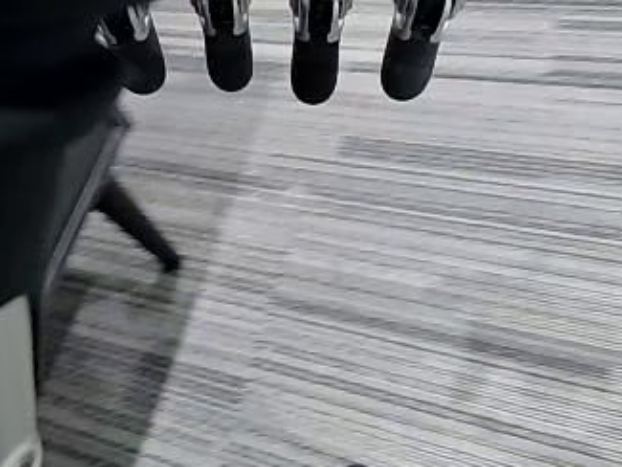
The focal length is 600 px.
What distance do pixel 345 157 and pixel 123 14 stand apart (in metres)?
0.556

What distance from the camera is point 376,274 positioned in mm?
616

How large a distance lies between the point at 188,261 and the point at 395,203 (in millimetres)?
235

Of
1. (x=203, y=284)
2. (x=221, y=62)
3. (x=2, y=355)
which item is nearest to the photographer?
(x=2, y=355)

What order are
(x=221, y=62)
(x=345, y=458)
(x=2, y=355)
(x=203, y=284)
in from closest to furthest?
(x=2, y=355) → (x=221, y=62) → (x=345, y=458) → (x=203, y=284)

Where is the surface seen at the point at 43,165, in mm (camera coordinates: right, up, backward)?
(-31, 8, -68)

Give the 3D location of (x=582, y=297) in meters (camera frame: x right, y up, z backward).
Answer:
(0.247, -0.059, -0.574)

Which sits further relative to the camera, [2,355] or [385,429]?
[385,429]

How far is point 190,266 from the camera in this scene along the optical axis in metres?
0.659

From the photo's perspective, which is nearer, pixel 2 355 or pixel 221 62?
pixel 2 355

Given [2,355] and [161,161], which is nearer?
[2,355]

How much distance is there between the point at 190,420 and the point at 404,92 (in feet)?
1.571

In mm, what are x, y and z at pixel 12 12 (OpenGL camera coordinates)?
(-28, 21, -54)

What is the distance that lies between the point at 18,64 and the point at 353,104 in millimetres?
674

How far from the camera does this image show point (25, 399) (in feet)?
0.273

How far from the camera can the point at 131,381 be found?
0.611 metres

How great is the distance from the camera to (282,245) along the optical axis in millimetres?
649

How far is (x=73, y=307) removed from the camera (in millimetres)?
662

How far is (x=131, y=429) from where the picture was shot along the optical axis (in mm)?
589

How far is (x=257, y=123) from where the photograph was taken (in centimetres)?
72.8

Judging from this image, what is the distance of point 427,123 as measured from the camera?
0.684 m

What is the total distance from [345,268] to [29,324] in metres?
0.550
